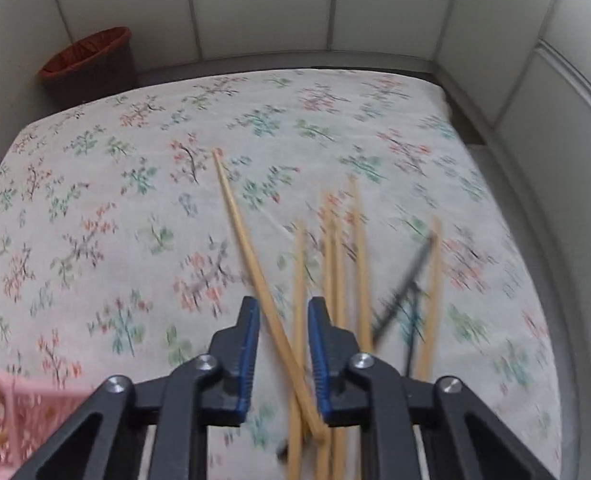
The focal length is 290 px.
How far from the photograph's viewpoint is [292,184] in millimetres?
236

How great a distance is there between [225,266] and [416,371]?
151mm

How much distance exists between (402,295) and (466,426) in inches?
5.93

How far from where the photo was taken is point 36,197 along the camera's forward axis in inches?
8.60

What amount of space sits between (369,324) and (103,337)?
0.19 m

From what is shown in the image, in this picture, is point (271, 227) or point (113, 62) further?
point (113, 62)

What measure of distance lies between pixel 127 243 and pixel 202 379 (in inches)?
6.87

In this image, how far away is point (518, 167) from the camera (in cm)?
60.7

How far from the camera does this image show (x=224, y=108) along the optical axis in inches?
10.90

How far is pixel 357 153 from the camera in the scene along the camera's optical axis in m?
0.26

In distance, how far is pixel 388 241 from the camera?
8.50 inches

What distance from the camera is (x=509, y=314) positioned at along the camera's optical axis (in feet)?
0.62

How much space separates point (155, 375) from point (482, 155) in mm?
924

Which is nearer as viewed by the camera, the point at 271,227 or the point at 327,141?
the point at 271,227

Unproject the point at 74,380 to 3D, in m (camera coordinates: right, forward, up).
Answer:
(-0.160, 0.152, -0.105)

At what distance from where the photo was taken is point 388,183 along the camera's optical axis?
0.791 feet

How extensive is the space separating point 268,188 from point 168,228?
0.09 meters

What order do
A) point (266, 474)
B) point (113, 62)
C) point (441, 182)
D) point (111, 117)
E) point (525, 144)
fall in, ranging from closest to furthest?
point (266, 474), point (441, 182), point (111, 117), point (113, 62), point (525, 144)

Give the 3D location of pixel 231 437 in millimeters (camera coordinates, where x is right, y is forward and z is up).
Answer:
(-38, 150, -123)

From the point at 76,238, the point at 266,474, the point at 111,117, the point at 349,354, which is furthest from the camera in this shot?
the point at 111,117

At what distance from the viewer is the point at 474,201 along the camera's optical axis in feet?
0.78

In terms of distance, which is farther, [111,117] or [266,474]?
[111,117]

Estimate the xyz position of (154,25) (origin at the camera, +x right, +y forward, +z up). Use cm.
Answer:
(-39.3, 59.4, 60.8)
